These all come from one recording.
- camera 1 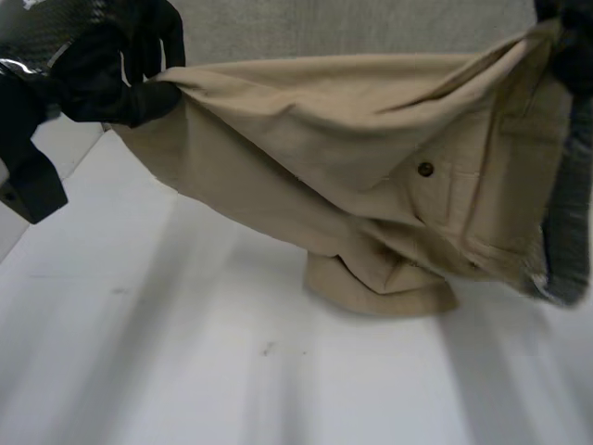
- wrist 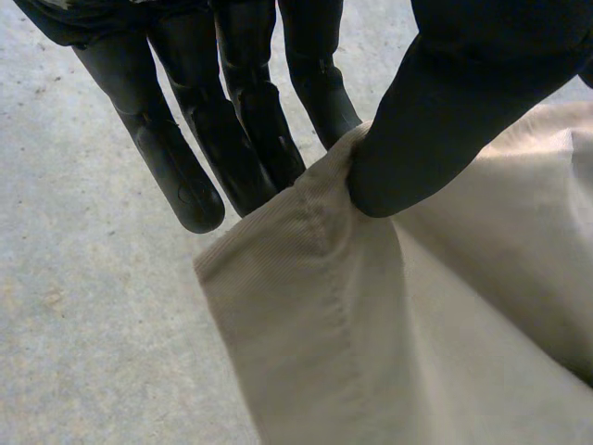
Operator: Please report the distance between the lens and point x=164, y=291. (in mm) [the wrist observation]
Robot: 690
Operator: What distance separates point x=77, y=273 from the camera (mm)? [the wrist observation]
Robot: 631
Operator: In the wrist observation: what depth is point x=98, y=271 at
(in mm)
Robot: 646
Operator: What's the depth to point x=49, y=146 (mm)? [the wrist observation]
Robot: 644
